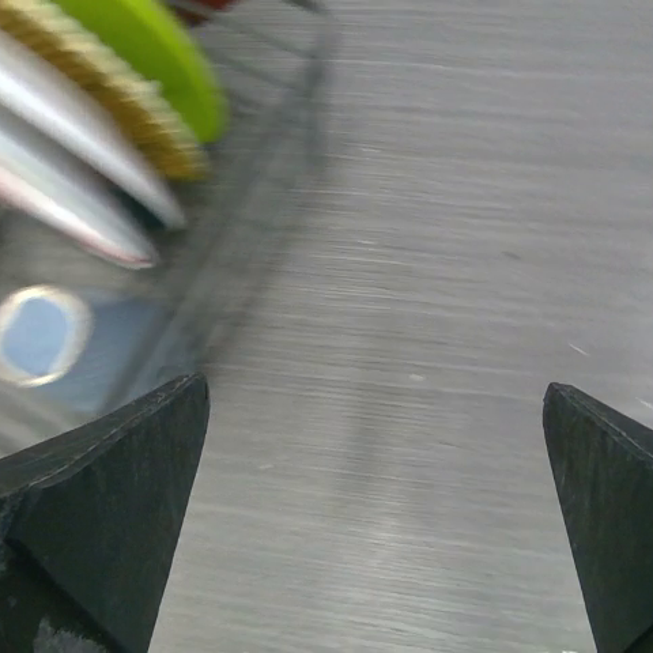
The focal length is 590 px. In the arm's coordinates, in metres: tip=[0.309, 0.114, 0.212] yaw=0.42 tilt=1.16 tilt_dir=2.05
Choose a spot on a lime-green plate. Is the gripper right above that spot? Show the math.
Lime-green plate: at (200, 102)
Going straight down, the gripper lands at: (417, 450)
Gap right in the picture ≈ -0.111 m
Gap up in the picture ≈ 0.179 m
Picture right, in the arm's axes = (cos(yaw), sin(yaw)) = (cos(0.42), sin(0.42)) = (0.913, 0.408)
Picture up, in the arm's axes = (-sin(yaw), cos(yaw)) = (-0.408, 0.913)
Move = gap right × picture right + gap up × picture up = -0.111 × (0.913, 0.408) + 0.179 × (-0.408, 0.913) = (-0.174, 0.118) m
Goal = tip + move = (0.309, 0.114) + (-0.174, 0.118) = (0.135, 0.232) m
Distance to move = √((-0.174)² + 0.118²) = 0.210 m
Lined up (within 0.02 m)? 0.210 ≥ 0.02, so no
